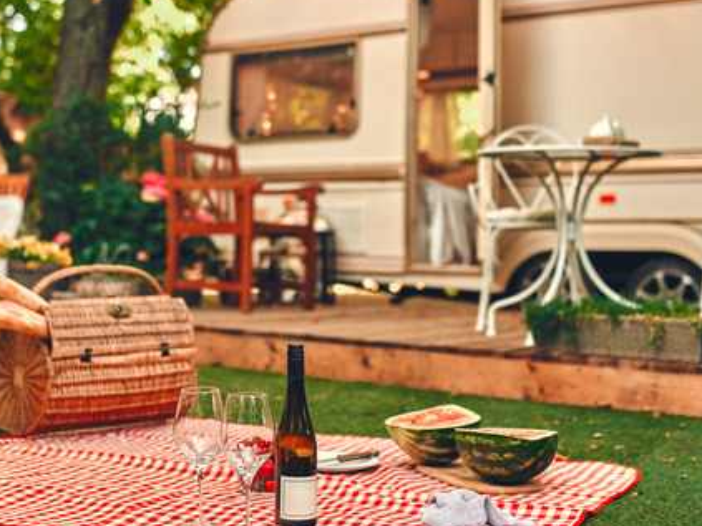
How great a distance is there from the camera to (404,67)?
23.1ft

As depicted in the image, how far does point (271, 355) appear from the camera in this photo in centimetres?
525

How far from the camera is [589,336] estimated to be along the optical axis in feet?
14.8

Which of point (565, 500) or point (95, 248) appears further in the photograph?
point (95, 248)

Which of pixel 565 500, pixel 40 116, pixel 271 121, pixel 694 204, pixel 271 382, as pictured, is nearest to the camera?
pixel 565 500

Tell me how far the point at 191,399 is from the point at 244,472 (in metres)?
0.20

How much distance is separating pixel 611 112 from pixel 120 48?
9744 mm

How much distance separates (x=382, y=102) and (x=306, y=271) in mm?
1393

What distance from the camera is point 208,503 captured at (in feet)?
8.95

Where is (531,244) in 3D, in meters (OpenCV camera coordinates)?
(1.17, -0.12, 6.63)

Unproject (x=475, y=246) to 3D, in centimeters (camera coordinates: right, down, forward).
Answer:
(98, -13, 806)

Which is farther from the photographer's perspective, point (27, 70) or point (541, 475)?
point (27, 70)

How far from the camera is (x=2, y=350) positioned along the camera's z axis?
359cm

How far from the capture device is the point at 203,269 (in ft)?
23.0

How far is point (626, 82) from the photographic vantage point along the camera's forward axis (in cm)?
633

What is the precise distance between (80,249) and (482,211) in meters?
2.79

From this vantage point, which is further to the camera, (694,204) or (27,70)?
(27,70)

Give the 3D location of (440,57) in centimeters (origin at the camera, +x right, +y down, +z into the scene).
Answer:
(80, -184, 904)

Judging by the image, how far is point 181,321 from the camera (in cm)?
379

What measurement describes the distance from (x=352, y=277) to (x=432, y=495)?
4.74 m

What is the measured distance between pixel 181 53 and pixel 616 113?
944 centimetres

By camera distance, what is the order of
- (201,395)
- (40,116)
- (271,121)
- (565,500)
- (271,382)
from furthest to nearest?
(40,116)
(271,121)
(271,382)
(565,500)
(201,395)

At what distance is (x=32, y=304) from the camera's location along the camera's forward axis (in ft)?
11.4
